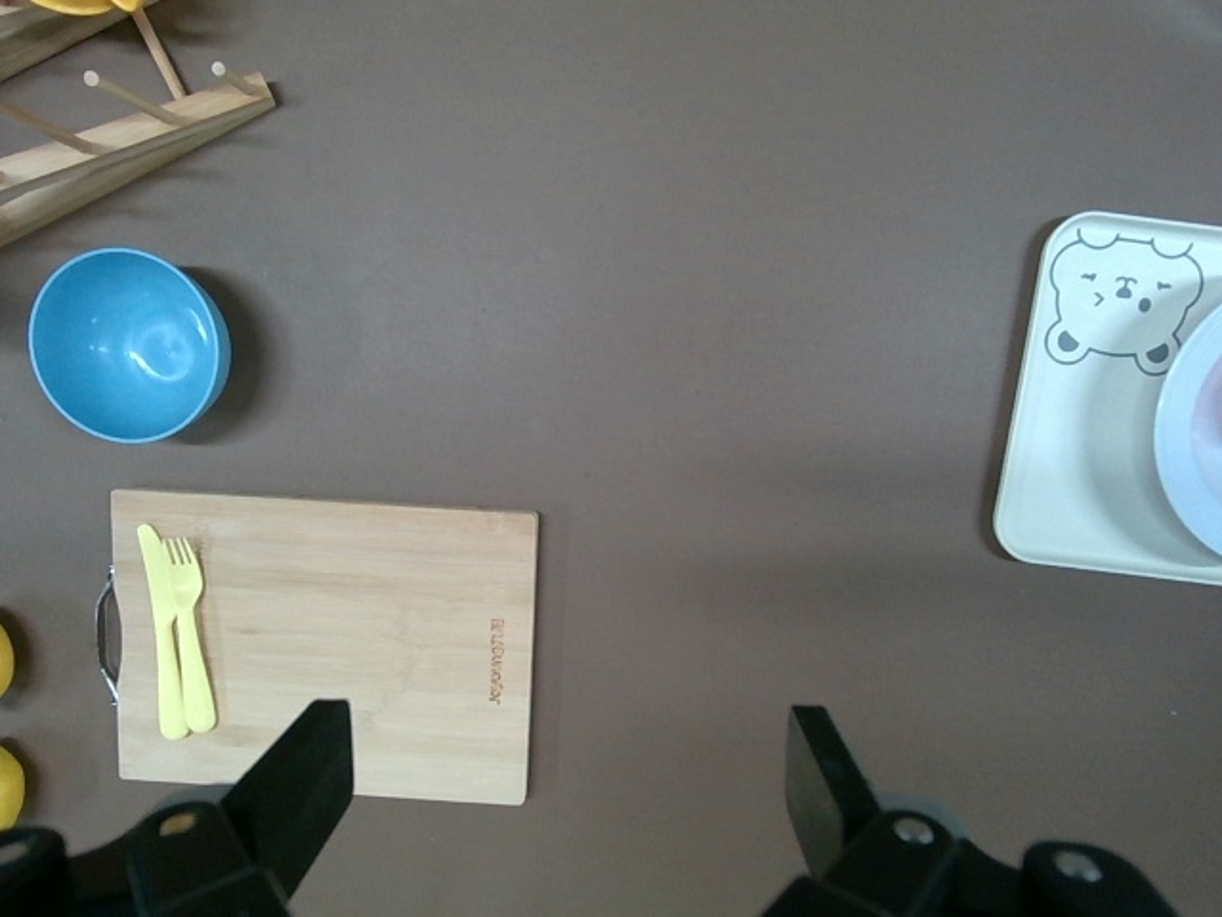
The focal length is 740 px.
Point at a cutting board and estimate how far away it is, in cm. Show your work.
Pixel: (396, 610)
Endpoints: (120, 635), (532, 659)
Span in the image = √((532 − 120)² + (659 − 635)²) = 413 px
Actual span ≈ 32.7 cm
Distance from the camera = focal length × actual span ÷ span in the image = 740 × 32.7 ÷ 413 = 58.6 cm
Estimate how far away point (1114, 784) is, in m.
0.60
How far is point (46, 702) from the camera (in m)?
0.60
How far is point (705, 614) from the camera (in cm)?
58.9
